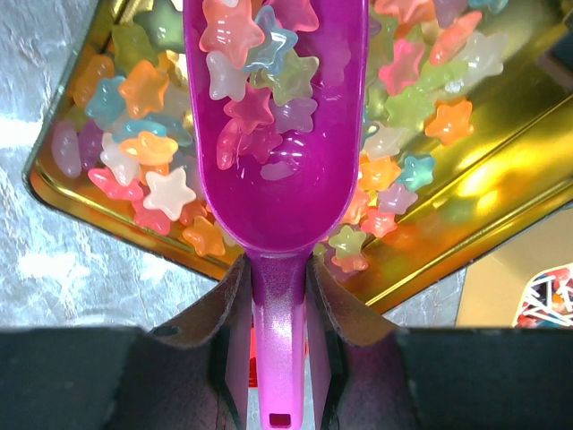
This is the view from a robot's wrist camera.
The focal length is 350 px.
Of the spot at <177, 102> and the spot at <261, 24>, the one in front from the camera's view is the spot at <261, 24>.
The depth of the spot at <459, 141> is 6.7 inches.
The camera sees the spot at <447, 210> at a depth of 7.1 inches.
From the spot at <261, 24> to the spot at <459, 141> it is 4.5 inches.
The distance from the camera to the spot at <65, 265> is 7.6 inches.
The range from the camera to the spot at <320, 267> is 5.1 inches.
